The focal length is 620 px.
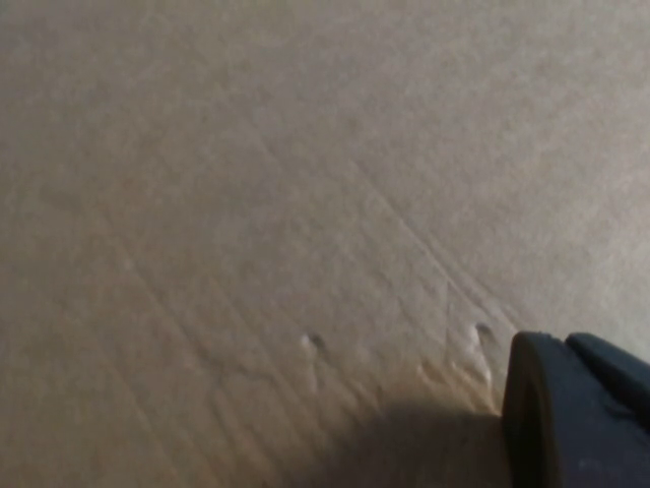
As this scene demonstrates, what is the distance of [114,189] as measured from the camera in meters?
0.10

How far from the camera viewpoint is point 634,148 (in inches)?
5.32

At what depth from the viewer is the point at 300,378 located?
0.10 metres

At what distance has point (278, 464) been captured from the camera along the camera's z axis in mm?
88

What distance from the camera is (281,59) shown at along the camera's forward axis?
12.7cm

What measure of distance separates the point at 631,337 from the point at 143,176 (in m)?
0.09

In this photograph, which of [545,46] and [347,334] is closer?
[347,334]

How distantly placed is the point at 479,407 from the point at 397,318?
0.062 feet

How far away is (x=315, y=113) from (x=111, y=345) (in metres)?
0.06

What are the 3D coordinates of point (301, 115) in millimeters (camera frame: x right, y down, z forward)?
(-5, -26, 121)

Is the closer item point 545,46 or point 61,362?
point 61,362

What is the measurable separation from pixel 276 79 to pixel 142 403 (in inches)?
2.69

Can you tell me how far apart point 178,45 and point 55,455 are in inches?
3.13

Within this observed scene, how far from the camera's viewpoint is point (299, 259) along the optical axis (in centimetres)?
10.5

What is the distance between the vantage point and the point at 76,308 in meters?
0.09

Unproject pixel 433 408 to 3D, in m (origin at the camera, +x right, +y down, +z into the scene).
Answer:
(0.017, 0.025, 0.098)

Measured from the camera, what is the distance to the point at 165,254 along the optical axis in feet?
0.33

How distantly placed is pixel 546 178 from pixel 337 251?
0.161 ft

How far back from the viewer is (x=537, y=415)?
0.09m

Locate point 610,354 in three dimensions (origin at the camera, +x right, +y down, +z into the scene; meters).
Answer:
(0.043, 0.016, 0.095)
